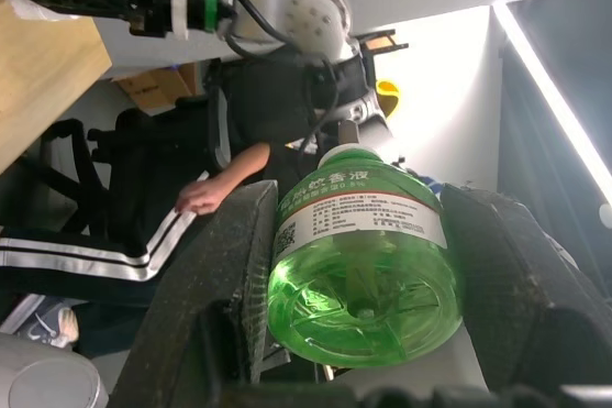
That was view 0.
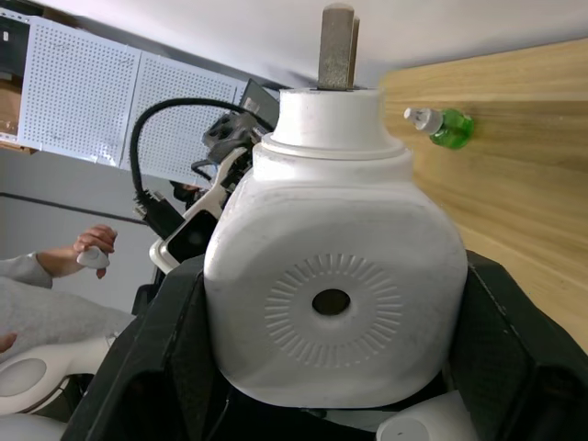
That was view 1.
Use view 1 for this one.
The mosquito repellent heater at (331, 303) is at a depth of 7.9 centimeters.
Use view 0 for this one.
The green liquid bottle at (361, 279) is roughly 3.5 centimeters across.
